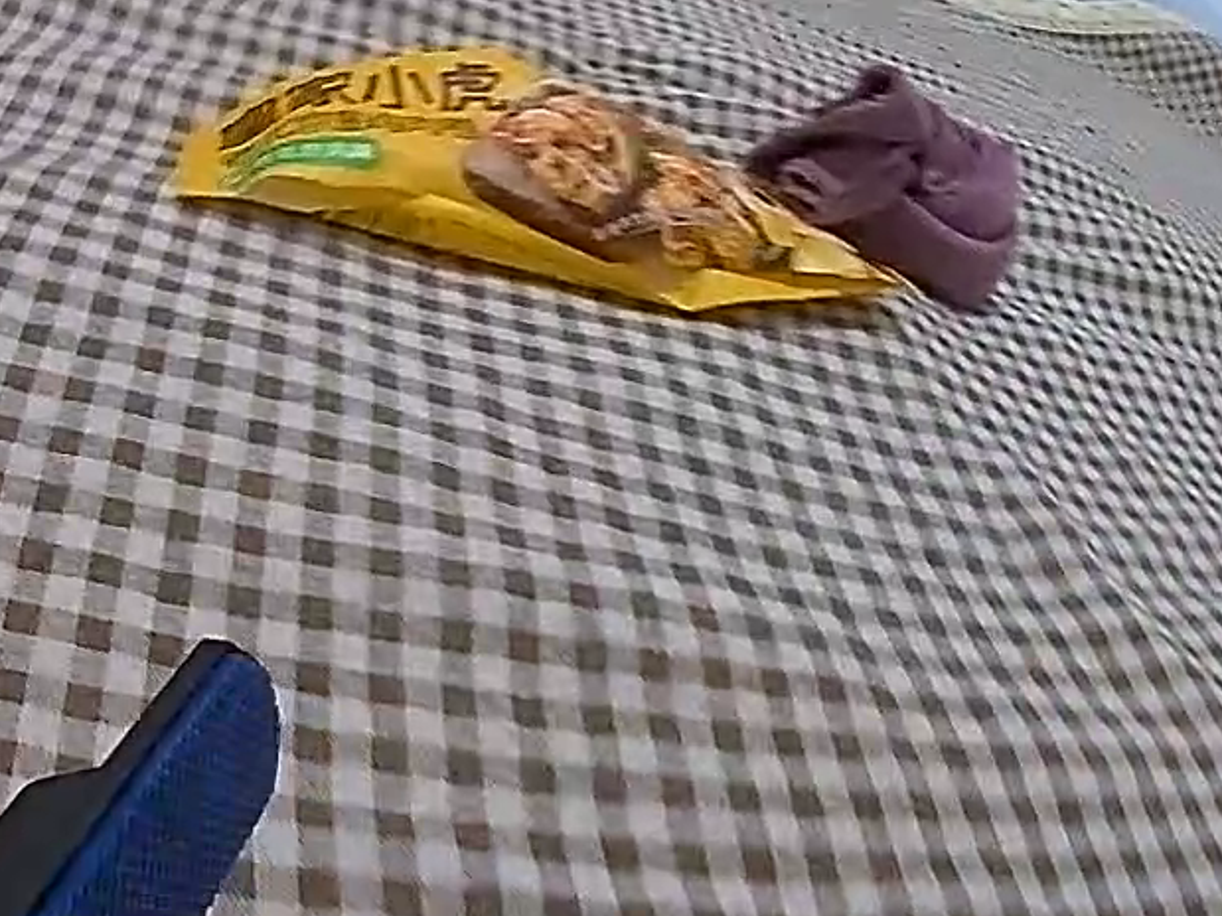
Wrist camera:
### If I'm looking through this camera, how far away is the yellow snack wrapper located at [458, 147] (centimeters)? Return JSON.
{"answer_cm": 32.0}

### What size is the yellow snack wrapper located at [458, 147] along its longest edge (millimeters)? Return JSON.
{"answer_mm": 181}

